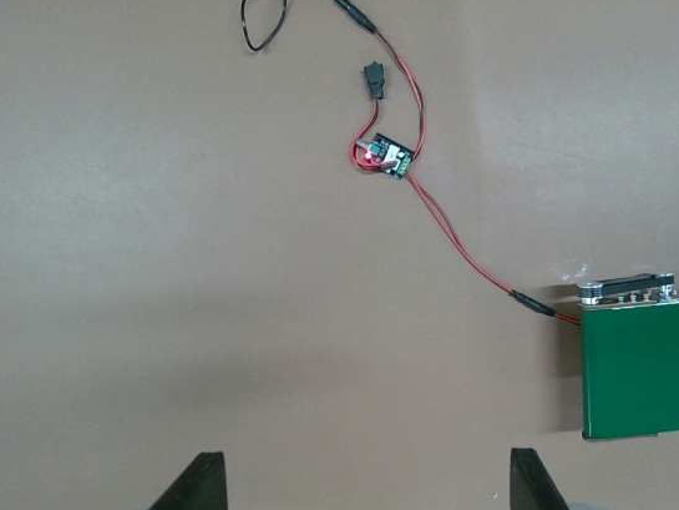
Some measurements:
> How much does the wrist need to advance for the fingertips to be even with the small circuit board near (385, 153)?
40.3 cm.
